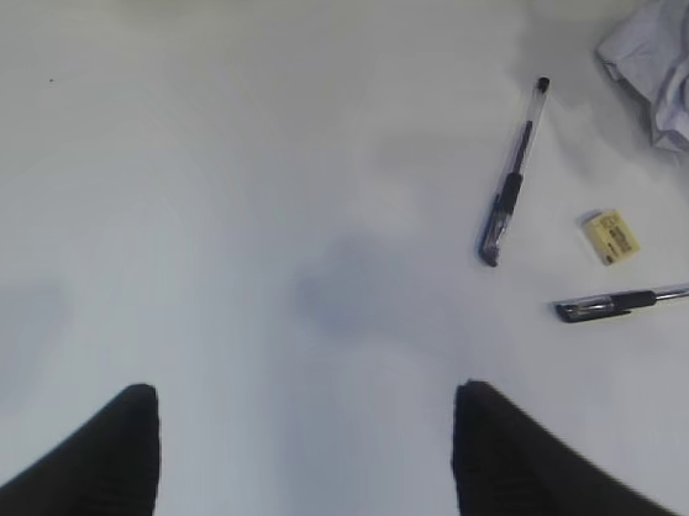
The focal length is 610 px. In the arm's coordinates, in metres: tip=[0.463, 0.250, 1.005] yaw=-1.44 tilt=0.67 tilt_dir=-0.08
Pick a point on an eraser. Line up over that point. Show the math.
Eraser: pixel (611, 235)
Going straight down, the gripper lands at: (232, 436)
Gap right in the picture ≈ 0.242 m
Gap up in the picture ≈ 0.132 m
Picture right, in the arm's axes = (cos(yaw), sin(yaw)) = (cos(-1.44), sin(-1.44)) = (0.130, -0.991)
Picture up, in the arm's axes = (-sin(yaw), cos(yaw)) = (0.991, 0.130)
Move = gap right * picture right + gap up * picture up = 0.242 * (0.130, -0.991) + 0.132 * (0.991, 0.130) = (0.162, -0.223) m
Goal = tip + move = (0.463, 0.250) + (0.162, -0.223) = (0.625, 0.027) m
Length of the move = sqrt(0.162^2 + (-0.223)^2) = 0.276 m
Already lined up (within 0.02 m)? 0.276 >= 0.02, so no
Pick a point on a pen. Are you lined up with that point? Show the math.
Pen: pixel (513, 189)
Going straight down, the gripper lands at: (232, 436)
Gap right in the picture ≈ 0.177 m
Gap up in the picture ≈ 0.160 m
Picture right, in the arm's axes = (cos(yaw), sin(yaw)) = (cos(-1.44), sin(-1.44)) = (0.130, -0.991)
Picture up, in the arm's axes = (-sin(yaw), cos(yaw)) = (0.991, 0.130)
Move = gap right * picture right + gap up * picture up = 0.177 * (0.130, -0.991) + 0.160 * (0.991, 0.130) = (0.182, -0.155) m
Goal = tip + move = (0.463, 0.250) + (0.182, -0.155) = (0.645, 0.095) m
Length of the move = sqrt(0.182^2 + (-0.155)^2) = 0.239 m
Lined up (within 0.02 m)? 0.239 >= 0.02, so no
